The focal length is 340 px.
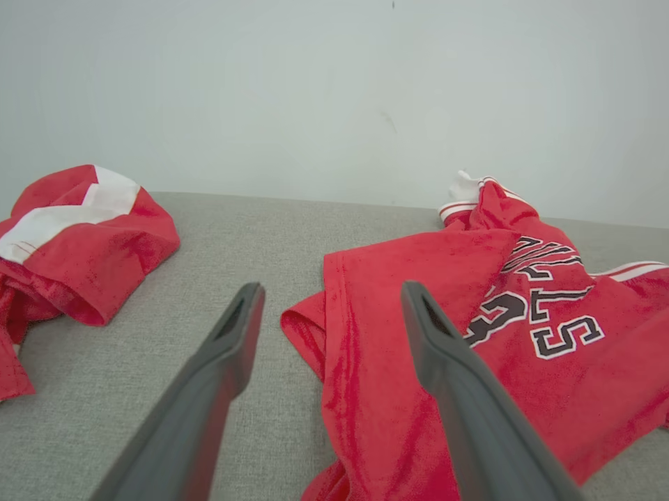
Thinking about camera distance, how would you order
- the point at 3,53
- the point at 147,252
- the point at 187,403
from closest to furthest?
the point at 187,403, the point at 147,252, the point at 3,53

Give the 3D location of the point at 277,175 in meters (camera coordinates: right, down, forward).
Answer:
(-0.111, -0.146, 0.665)

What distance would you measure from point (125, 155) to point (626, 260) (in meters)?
0.79

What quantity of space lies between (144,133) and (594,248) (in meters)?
0.72

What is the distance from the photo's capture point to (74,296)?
22.4 centimetres

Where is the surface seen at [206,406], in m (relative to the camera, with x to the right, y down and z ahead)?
(-0.024, 0.030, 0.066)

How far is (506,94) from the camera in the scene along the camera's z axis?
2.002 ft

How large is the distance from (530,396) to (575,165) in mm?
638

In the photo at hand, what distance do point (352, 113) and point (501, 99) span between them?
26.5cm

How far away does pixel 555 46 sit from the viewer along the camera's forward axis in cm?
57.4

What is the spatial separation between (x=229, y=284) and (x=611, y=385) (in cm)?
27.5

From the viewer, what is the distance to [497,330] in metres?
0.25

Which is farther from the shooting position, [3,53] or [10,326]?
[3,53]

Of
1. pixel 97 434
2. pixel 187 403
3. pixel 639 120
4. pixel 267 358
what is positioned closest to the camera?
pixel 187 403

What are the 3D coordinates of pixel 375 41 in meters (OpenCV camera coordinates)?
(0.068, -0.343, 0.556)

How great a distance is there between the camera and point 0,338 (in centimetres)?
18.4

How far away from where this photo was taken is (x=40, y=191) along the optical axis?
321 mm

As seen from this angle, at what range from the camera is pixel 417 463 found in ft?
0.58

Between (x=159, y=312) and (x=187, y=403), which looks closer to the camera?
(x=187, y=403)

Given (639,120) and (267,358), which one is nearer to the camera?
(267,358)

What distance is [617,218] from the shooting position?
741mm

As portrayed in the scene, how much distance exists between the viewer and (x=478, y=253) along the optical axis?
28.9 centimetres

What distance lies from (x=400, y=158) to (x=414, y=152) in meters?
0.03
